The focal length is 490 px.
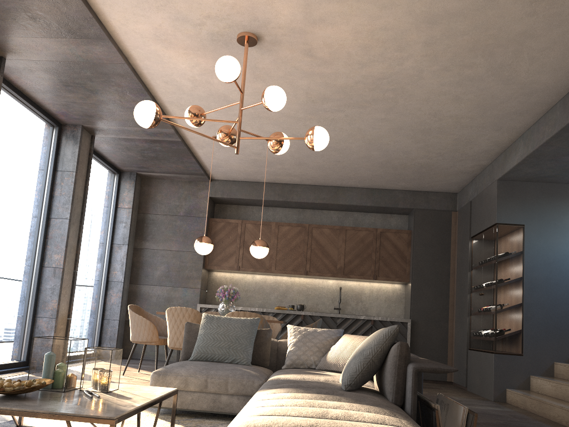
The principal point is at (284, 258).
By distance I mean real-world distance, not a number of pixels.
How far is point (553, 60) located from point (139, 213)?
634 centimetres

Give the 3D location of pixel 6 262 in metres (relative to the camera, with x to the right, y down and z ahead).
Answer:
(-3.00, 0.05, 5.29)

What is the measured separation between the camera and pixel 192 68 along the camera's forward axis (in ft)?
15.2

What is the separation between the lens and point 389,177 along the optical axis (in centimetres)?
747

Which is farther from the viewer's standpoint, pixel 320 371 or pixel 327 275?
pixel 327 275

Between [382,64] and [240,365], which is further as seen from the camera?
[382,64]

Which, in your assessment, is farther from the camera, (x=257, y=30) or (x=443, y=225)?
(x=443, y=225)

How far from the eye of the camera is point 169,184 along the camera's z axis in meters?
8.31

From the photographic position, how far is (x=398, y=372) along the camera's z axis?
2749 millimetres

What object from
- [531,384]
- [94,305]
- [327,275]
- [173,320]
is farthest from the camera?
[327,275]

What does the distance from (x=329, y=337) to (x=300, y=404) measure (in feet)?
6.69

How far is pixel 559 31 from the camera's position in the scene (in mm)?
3684

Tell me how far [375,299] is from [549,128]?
4114mm

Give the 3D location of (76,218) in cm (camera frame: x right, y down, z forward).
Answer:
(-263, -51, 620)

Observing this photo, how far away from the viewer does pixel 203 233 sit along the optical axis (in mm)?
8152

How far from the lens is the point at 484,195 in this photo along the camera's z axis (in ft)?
22.0

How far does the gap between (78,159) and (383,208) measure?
4.69m

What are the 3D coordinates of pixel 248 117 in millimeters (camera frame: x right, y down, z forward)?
(-418, -1625, 5639)

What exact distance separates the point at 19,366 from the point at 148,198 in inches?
141

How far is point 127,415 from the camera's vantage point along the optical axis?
209 cm

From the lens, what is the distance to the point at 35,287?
19.1ft

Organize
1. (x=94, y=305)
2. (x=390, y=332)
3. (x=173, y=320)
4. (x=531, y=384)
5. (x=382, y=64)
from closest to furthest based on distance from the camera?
1. (x=390, y=332)
2. (x=382, y=64)
3. (x=173, y=320)
4. (x=531, y=384)
5. (x=94, y=305)

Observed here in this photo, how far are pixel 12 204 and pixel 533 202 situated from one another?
243 inches
